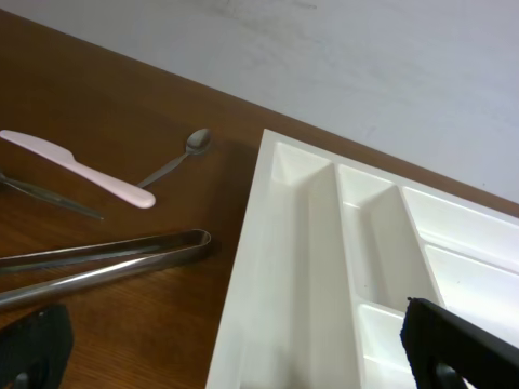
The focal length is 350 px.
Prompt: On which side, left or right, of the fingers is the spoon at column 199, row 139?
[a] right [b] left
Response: [b] left

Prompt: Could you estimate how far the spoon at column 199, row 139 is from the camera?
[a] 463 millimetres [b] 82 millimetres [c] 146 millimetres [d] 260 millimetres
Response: [a] 463 millimetres

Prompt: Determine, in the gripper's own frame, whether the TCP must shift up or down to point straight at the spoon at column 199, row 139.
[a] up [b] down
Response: [b] down

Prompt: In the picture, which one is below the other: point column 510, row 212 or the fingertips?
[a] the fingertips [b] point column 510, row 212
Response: [a] the fingertips

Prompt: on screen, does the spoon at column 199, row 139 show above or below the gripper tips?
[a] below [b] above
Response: [b] above

